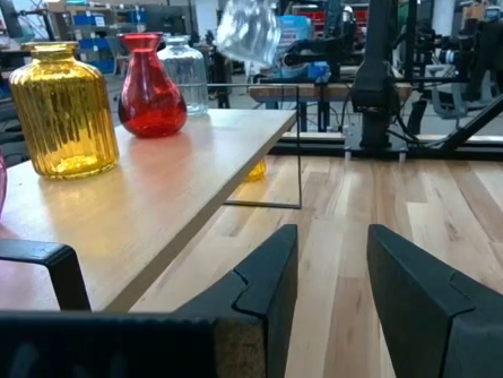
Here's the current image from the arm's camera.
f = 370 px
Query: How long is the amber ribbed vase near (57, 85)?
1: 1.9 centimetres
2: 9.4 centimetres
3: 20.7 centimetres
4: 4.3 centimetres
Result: 2
